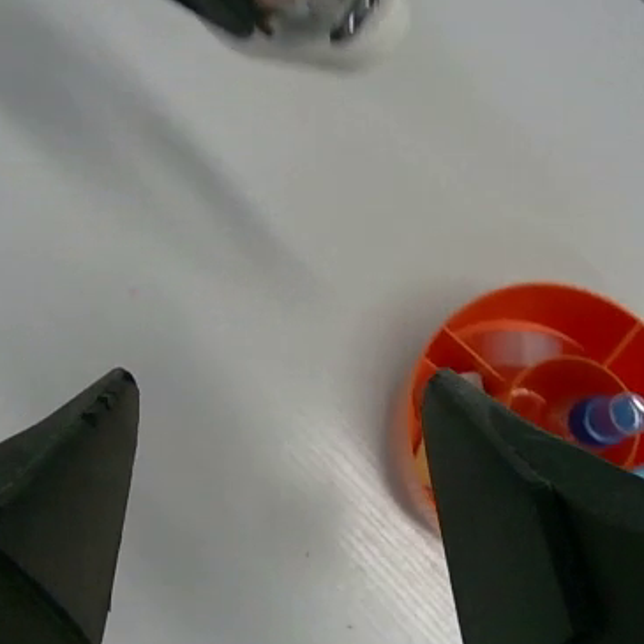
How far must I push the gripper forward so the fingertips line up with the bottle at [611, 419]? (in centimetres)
About 6.7 centimetres
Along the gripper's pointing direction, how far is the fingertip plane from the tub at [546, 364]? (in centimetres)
About 10.8 centimetres
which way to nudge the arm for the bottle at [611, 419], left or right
Right
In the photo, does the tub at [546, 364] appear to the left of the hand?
No
